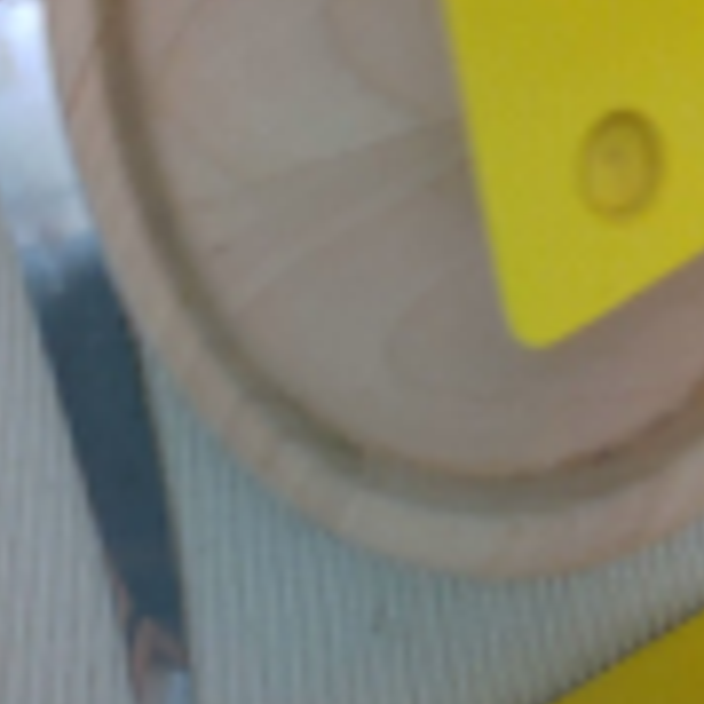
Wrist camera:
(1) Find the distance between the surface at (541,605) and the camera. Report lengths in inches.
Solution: 7.0
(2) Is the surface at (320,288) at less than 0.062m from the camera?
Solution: No
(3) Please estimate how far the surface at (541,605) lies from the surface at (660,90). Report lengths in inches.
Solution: 3.3
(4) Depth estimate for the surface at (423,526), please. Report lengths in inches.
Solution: 6.3
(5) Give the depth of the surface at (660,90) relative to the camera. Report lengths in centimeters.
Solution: 12.2
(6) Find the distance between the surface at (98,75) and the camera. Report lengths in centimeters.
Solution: 13.4
